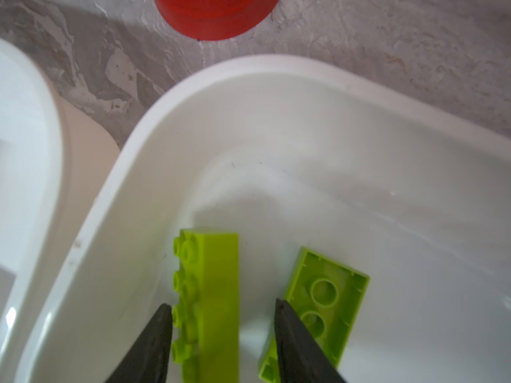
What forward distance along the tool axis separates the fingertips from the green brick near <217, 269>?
Around 11 mm.

